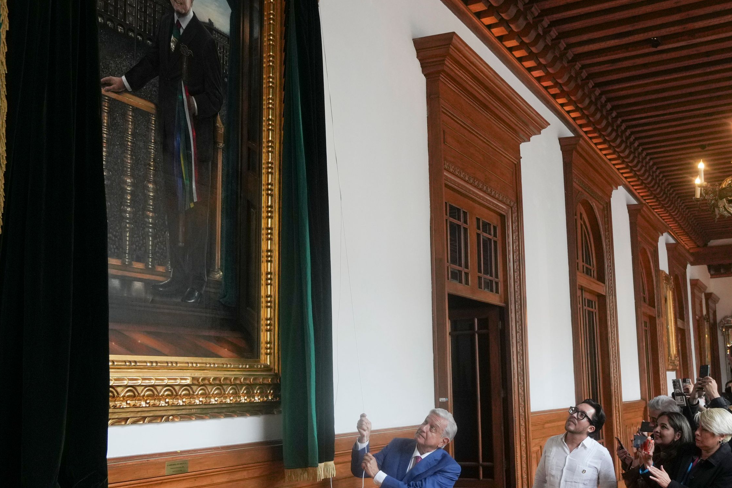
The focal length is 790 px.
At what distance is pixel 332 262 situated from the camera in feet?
16.5

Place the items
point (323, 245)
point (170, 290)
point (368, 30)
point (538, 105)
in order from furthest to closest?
point (538, 105) > point (368, 30) > point (323, 245) > point (170, 290)

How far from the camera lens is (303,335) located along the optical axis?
422 cm

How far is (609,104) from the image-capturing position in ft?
32.2

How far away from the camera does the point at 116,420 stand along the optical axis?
338 cm

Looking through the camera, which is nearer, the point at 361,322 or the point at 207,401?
the point at 207,401

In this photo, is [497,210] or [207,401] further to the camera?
[497,210]

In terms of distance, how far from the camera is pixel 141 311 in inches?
140

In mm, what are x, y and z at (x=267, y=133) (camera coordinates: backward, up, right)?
(-4450, 602, -535)

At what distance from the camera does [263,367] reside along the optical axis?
4.24 metres

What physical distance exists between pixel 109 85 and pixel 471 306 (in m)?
4.83

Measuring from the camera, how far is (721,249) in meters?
18.4

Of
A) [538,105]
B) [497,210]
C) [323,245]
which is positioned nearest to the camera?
[323,245]

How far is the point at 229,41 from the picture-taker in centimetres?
433

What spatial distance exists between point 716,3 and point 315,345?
17.7 ft

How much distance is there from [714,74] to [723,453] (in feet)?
19.7

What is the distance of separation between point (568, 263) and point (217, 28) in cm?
651

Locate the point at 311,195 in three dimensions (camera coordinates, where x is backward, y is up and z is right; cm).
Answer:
(-457, 27, -30)

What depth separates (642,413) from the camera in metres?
12.6

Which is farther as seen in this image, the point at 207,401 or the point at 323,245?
the point at 323,245

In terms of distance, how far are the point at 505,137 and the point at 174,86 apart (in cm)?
451

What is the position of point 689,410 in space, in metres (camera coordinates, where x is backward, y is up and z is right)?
(-5.79, -1.25, 2.44)

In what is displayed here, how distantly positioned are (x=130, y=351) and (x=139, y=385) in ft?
0.51
